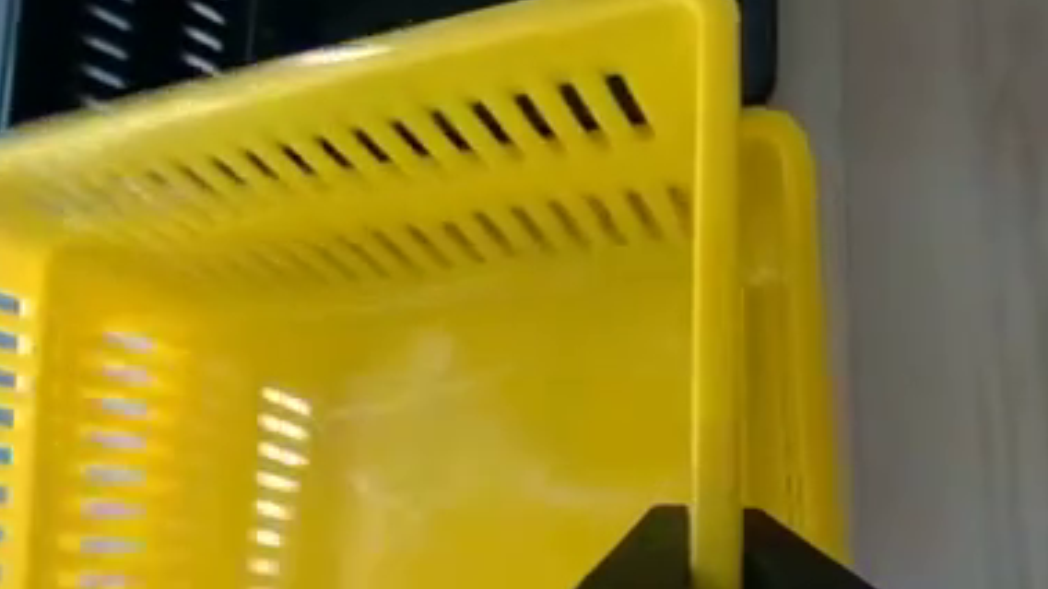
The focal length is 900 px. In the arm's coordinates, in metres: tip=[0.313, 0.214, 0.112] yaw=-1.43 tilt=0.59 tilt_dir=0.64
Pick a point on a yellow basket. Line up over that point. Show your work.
Yellow basket: at (305, 358)
Spot straight below the gripper: (835, 545)
Error right in the picture ≈ -0.105 m
Error up in the picture ≈ 0.042 m
Picture right, in the arm's axes = (cos(yaw), sin(yaw)) = (cos(-1.43), sin(-1.43)) = (0.140, -0.990)
Picture up, in the arm's axes = (-sin(yaw), cos(yaw)) = (0.990, 0.140)
Move = error right × picture right + error up × picture up = -0.105 × (0.140, -0.990) + 0.042 × (0.990, 0.140) = (0.027, 0.110) m
Target = tip + move = (0.313, 0.214) + (0.027, 0.110) = (0.340, 0.324) m
Distance to move = √(0.027² + 0.110²) = 0.113 m
Lined up before the move (within 0.02 m)? 0.113 ≥ 0.02, so no
